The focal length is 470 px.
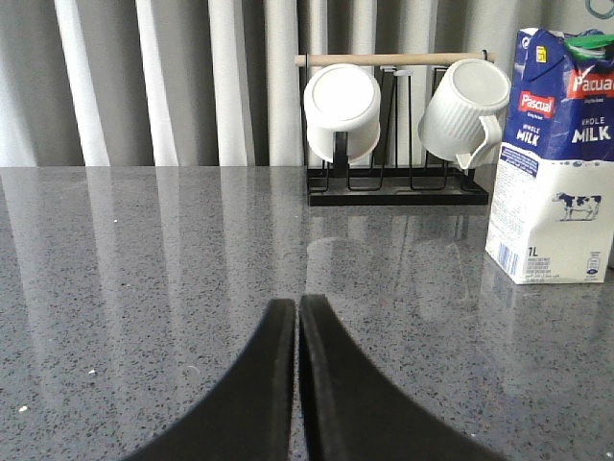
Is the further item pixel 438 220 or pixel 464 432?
pixel 438 220

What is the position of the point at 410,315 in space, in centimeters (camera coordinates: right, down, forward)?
(7.9, 8.2, 36.4)

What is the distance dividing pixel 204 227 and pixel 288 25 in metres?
0.347

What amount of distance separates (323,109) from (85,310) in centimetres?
31.2

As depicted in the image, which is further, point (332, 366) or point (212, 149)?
point (212, 149)

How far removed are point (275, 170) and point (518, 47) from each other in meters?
0.424

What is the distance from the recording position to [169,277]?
0.426 meters

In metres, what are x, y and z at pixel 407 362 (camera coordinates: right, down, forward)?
(0.066, 0.102, 0.314)

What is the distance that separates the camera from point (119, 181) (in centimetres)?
69.8

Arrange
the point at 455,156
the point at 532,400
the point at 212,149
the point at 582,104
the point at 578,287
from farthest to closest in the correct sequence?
the point at 212,149 → the point at 455,156 → the point at 578,287 → the point at 582,104 → the point at 532,400

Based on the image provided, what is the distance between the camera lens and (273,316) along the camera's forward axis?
0.101 m

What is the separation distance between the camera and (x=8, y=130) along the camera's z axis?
76.5 cm

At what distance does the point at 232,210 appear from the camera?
0.581 metres

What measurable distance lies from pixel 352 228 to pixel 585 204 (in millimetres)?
228

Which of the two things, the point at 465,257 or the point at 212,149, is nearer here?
the point at 465,257

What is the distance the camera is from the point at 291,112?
2.453 feet

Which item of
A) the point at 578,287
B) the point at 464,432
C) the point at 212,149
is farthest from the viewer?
the point at 212,149

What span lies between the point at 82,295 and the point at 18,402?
124 mm

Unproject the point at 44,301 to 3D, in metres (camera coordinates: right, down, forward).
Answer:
(-0.216, 0.075, 0.390)

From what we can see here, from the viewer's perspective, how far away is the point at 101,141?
0.767 m

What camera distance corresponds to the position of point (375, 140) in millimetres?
583

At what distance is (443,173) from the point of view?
693 millimetres

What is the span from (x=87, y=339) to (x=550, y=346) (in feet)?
1.069
